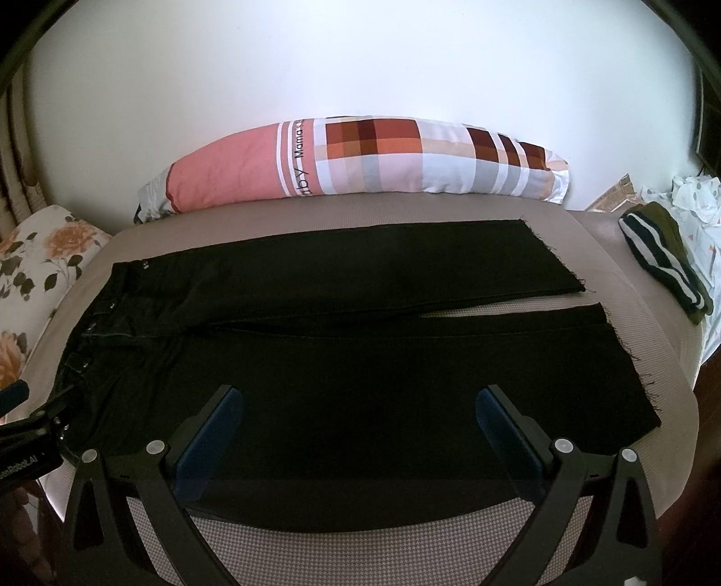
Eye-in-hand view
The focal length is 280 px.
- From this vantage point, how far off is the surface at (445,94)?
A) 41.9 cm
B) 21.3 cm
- A
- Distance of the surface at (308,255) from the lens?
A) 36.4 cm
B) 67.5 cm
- A
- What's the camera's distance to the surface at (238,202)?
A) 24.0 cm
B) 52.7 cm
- B
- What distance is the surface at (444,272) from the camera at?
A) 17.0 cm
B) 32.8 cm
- B
